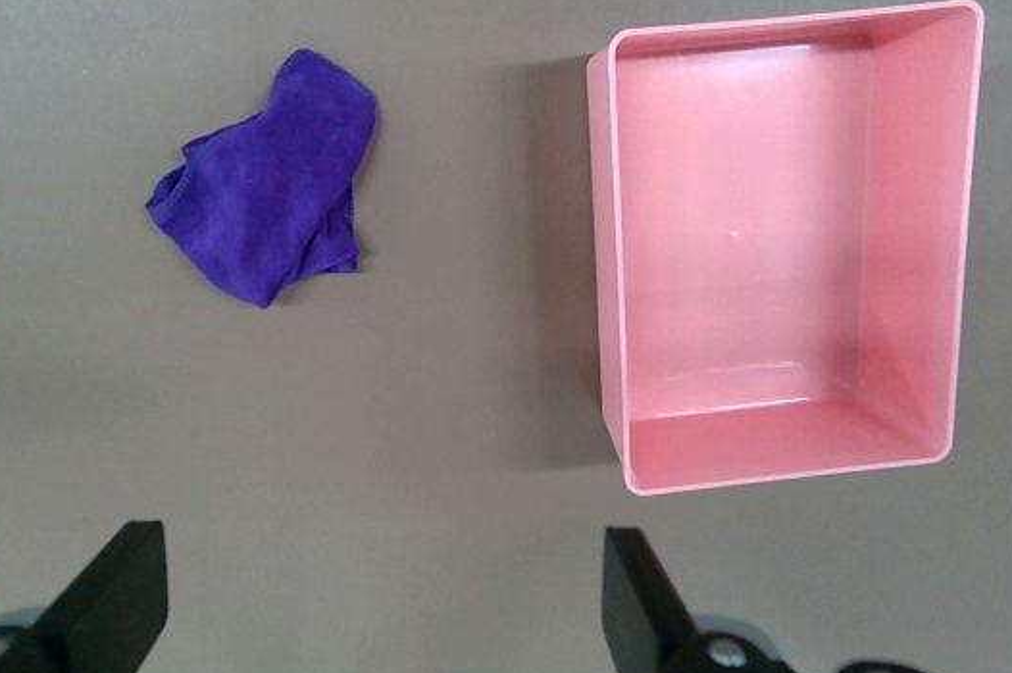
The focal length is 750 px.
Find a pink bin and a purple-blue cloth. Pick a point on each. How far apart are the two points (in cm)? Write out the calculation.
Pink bin: at (780, 160), depth: about 57.9 cm
Purple-blue cloth: at (254, 204), depth: about 53.7 cm
Difference in the image plane: about 40.1 cm
Depth difference = 57.9 - 53.7 = 4.2 cm
Distance = sqrt(difference in the image plane^2 + depth difference^2) = sqrt(40.1^2 + 4.2^2) = 40.3 cm
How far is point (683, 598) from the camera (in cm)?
67.1
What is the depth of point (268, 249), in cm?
54.7
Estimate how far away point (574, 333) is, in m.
0.608
